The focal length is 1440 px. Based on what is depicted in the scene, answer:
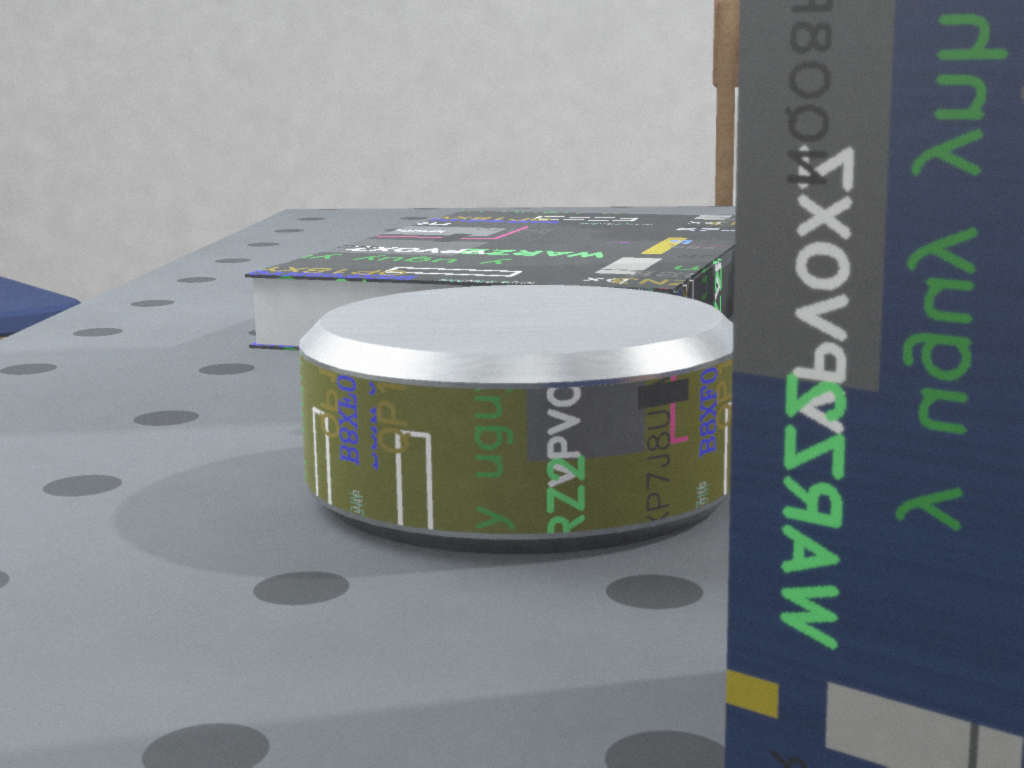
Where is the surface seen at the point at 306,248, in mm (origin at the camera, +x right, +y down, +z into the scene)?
(-95, -63, 667)

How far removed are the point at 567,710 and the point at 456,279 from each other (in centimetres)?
23.6

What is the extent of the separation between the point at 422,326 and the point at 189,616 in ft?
0.238

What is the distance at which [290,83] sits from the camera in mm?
3908

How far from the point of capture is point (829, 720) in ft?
0.474

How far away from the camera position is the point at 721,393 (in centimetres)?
25.7

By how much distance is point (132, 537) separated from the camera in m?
0.260

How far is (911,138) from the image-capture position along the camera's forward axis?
0.421 feet

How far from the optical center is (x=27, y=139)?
13.209 feet

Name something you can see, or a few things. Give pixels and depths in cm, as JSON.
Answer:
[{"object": "can", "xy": [518, 416], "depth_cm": 23.9}]

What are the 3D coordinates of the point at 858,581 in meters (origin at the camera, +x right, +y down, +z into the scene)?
(0.034, 0.019, 0.140)

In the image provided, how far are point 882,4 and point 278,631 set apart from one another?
0.431ft

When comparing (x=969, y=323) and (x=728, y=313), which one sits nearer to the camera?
(x=969, y=323)

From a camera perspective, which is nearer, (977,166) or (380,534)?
(977,166)

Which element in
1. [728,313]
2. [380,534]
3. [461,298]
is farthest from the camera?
[728,313]

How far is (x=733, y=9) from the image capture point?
217.1cm

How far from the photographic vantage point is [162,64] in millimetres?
3937

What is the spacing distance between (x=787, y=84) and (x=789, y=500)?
40mm
